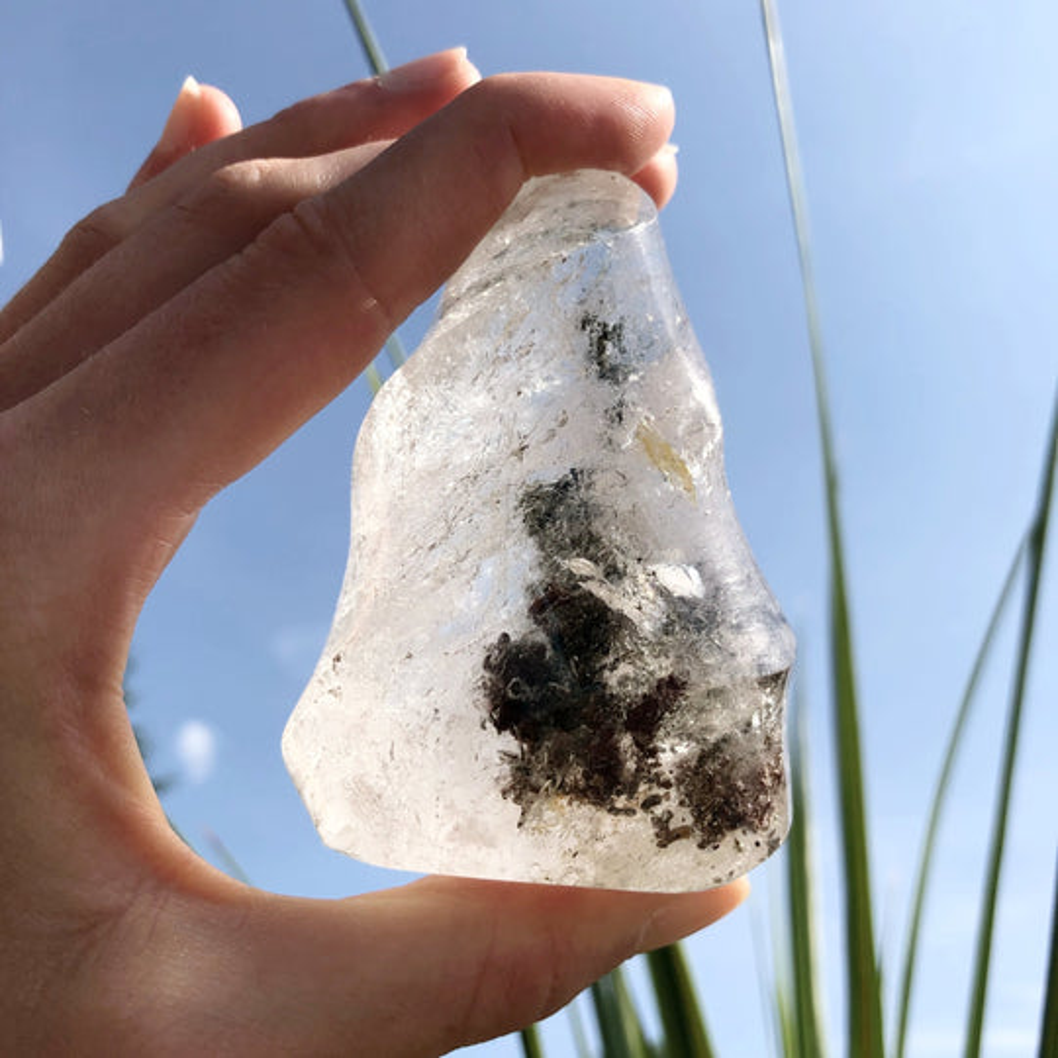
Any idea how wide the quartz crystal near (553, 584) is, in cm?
4.7 centimeters
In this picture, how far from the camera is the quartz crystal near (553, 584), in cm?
17.0 centimeters
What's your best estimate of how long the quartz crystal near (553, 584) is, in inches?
3.1 inches
